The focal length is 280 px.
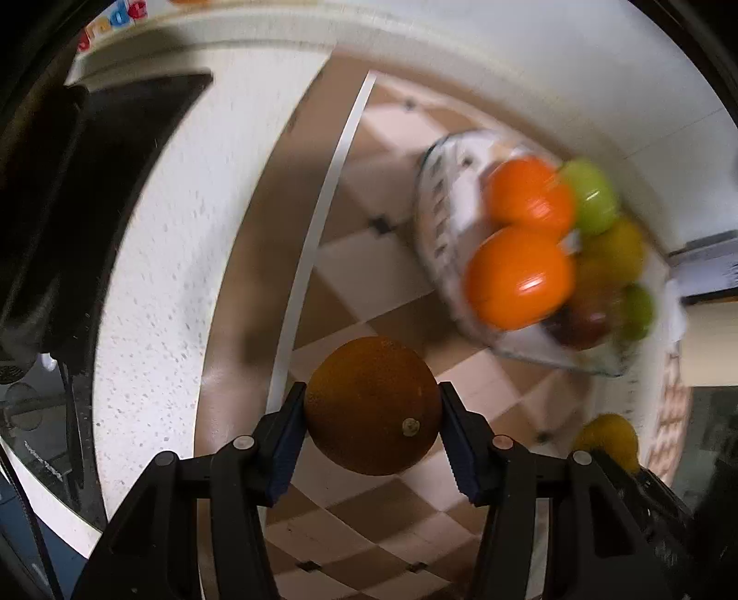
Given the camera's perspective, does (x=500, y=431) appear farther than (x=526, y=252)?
Yes

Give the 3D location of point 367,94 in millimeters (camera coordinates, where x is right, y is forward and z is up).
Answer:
(-4, 173, 171)

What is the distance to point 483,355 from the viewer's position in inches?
6.78

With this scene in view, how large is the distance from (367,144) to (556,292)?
0.148m

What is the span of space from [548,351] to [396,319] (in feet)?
0.335

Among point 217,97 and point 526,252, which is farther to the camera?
point 217,97

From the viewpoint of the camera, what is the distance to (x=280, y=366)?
0.145 meters

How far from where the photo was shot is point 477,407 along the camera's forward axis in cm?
16.9

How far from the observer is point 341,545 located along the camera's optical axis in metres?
0.141

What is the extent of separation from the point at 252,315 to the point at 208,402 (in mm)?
56

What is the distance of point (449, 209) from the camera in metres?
0.140

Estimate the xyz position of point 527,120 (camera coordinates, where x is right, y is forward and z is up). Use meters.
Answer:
(0.160, 0.209, 0.199)

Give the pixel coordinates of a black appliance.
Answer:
(92, 184)

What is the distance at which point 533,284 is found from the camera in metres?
0.110

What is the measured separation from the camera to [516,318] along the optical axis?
120 millimetres

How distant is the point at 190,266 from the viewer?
0.138m

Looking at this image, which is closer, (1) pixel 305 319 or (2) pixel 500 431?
(1) pixel 305 319
